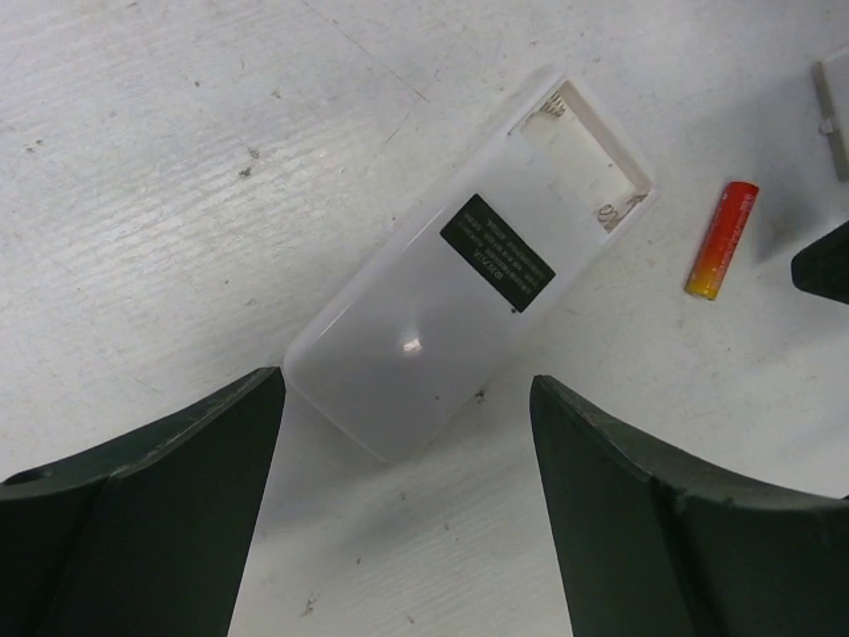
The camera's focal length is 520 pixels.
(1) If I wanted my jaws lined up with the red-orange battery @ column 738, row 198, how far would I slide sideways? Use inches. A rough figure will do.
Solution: 5 in right
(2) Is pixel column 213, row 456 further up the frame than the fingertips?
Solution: no
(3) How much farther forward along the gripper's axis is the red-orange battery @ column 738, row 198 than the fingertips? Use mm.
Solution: approx. 74 mm
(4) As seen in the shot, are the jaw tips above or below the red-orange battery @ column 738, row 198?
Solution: below
